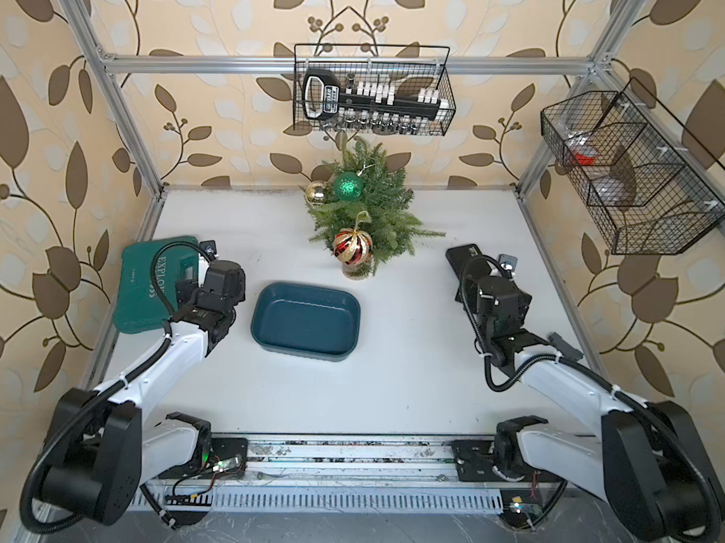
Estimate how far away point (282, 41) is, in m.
0.92
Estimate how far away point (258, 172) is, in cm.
123.0
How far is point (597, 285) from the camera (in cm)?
95.5
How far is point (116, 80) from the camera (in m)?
0.99
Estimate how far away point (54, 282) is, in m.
0.81
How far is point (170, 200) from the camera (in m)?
1.22
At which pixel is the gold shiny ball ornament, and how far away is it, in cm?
(317, 193), 79.9 cm
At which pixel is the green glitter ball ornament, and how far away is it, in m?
(349, 186), 0.718 m
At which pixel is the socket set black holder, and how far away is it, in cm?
(323, 97), 86.8 cm
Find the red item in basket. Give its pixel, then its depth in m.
(584, 155), 0.827 m
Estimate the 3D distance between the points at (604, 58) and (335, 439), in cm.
105.2
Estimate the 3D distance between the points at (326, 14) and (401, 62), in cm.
20.7
